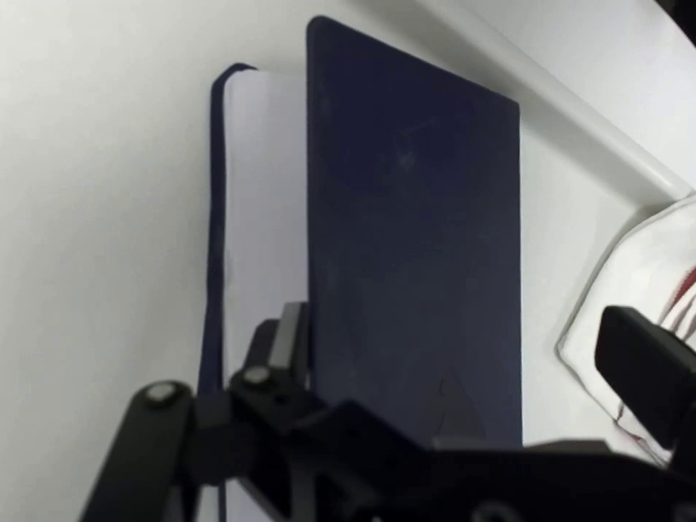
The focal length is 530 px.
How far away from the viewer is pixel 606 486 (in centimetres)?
8.8

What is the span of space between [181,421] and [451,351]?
102 mm

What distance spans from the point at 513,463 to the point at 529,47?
25.8 cm

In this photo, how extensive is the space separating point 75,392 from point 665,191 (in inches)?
12.14

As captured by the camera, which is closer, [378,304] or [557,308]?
[378,304]

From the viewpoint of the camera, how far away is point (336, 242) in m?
0.16

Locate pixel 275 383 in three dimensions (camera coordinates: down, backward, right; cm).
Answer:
(2.6, -11.3, -1.6)

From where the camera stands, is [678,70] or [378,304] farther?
[678,70]

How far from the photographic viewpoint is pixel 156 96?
0.20 meters

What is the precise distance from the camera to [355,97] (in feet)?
0.55

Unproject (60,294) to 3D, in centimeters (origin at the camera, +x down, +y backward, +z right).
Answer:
(1.2, -18.9, -10.1)

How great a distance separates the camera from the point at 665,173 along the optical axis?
291 millimetres

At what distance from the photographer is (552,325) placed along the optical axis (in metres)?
0.29

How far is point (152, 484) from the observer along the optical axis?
8.5 centimetres

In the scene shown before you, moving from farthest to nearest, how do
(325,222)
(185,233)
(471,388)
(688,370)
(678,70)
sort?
(678,70)
(185,233)
(471,388)
(325,222)
(688,370)

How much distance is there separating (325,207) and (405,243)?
0.03m

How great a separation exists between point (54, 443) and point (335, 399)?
4.27 inches

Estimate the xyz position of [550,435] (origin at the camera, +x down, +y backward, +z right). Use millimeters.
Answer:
(96, -291, 111)

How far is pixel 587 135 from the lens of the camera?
0.893 feet

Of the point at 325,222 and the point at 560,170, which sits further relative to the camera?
the point at 560,170

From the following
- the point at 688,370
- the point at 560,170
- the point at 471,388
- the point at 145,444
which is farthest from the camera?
the point at 560,170

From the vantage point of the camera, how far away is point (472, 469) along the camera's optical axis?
8.6 cm

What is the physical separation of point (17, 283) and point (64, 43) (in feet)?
0.28
